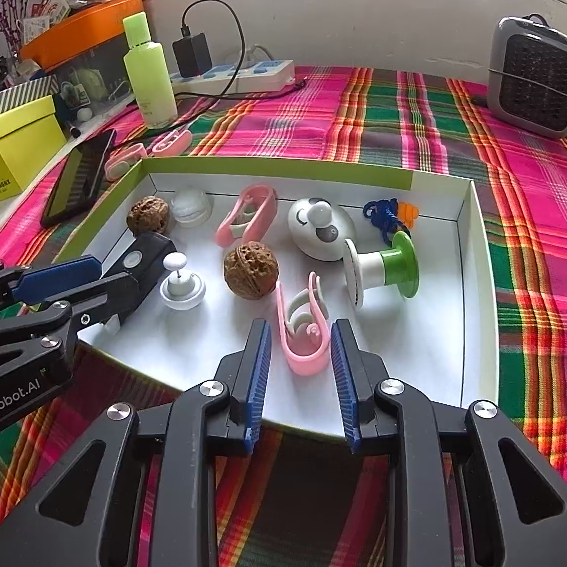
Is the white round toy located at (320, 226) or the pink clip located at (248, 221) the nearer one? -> The white round toy
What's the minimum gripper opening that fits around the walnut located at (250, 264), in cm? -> 2.8 centimeters
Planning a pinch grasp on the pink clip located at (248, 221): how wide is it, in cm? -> 2.5 centimeters
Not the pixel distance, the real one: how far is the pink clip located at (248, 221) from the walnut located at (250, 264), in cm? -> 4.9 centimeters
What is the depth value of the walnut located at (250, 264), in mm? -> 151 millimeters
